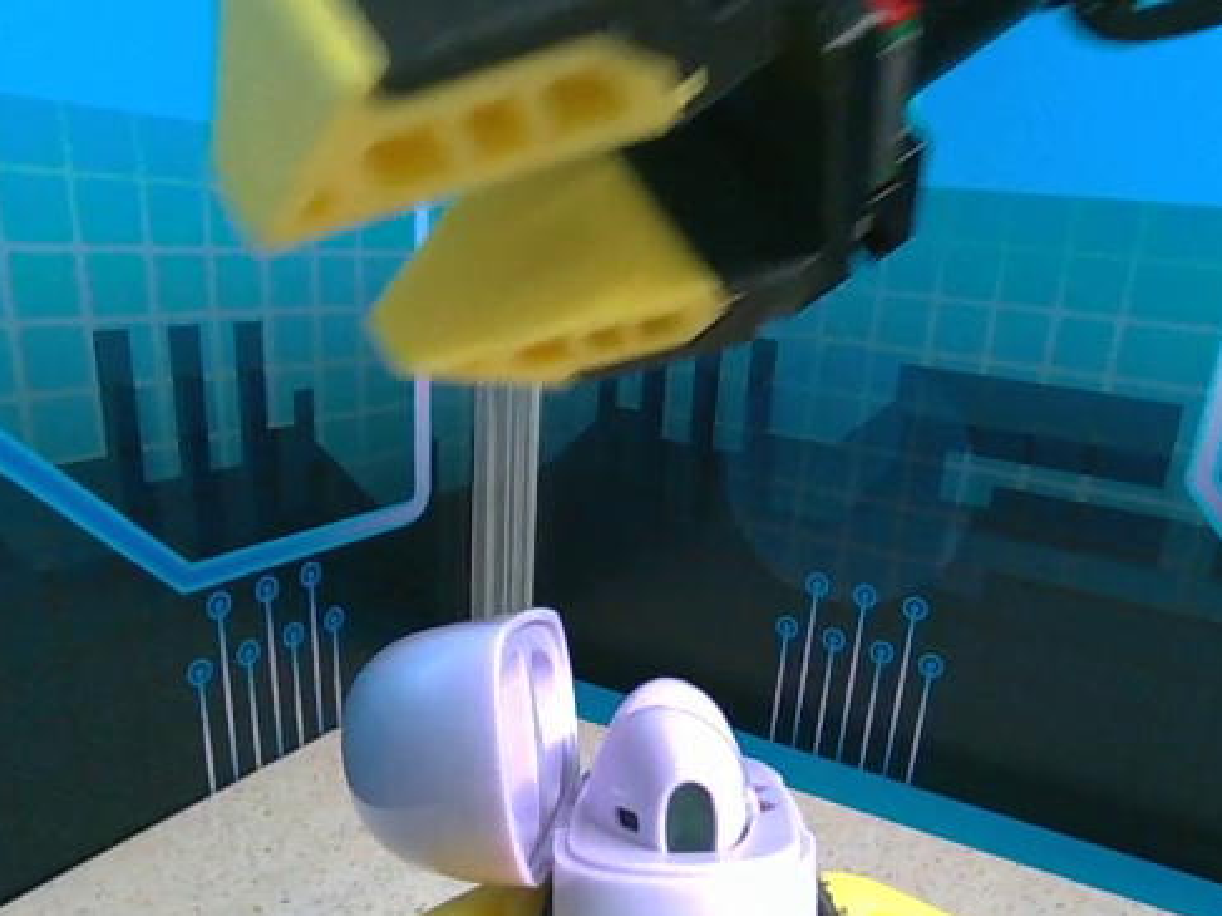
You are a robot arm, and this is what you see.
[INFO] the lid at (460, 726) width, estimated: 2 centimeters
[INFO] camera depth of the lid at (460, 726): 7 centimeters
